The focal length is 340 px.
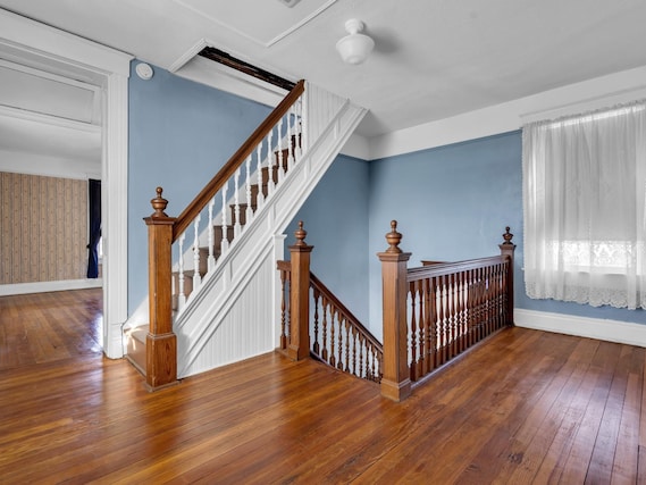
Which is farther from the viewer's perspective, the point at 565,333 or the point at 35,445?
the point at 565,333

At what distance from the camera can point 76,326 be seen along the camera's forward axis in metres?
3.92

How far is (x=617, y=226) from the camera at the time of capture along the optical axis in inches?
123

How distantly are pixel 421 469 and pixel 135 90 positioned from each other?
3406mm

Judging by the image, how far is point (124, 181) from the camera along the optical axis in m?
2.90

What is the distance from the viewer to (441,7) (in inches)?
90.4

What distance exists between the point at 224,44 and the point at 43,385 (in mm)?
2794

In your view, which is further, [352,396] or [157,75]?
[157,75]

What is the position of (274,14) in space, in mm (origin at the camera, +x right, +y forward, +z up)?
(-337, 2389, 1582)

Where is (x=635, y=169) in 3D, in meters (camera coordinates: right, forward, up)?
(2.78, 3.03, 0.65)

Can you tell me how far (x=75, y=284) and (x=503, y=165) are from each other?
7762mm

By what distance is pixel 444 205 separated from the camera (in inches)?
179

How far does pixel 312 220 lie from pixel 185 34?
2546mm

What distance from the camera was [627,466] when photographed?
4.91 feet

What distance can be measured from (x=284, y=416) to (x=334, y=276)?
306 centimetres

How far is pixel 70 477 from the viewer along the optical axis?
4.68ft

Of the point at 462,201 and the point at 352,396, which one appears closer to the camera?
the point at 352,396

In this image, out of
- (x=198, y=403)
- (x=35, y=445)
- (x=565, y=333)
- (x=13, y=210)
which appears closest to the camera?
(x=35, y=445)

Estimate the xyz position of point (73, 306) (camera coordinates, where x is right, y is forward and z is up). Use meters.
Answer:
(-3.70, 5.14, -0.94)

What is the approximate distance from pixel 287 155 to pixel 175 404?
242 centimetres

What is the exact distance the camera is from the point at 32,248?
21.0ft

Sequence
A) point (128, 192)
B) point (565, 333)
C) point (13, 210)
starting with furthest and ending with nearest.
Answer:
point (13, 210), point (565, 333), point (128, 192)

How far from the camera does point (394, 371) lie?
211cm
